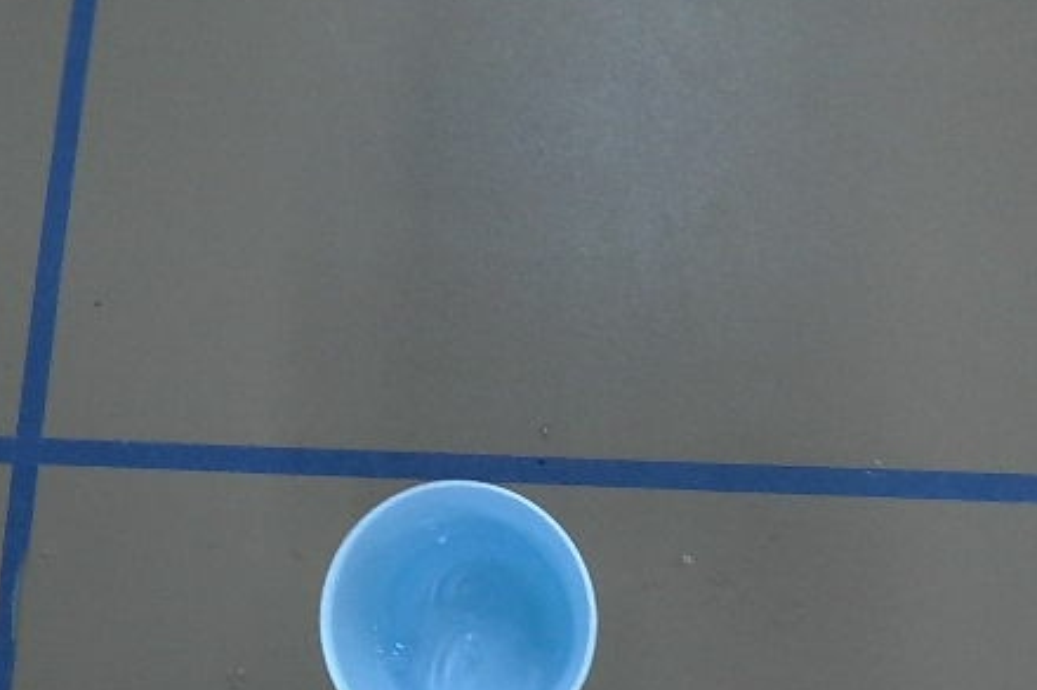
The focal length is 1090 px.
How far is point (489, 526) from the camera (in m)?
0.33
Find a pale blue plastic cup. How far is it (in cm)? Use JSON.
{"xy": [456, 622], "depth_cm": 36.2}
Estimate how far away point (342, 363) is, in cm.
39.7
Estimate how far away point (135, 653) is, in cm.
38.5
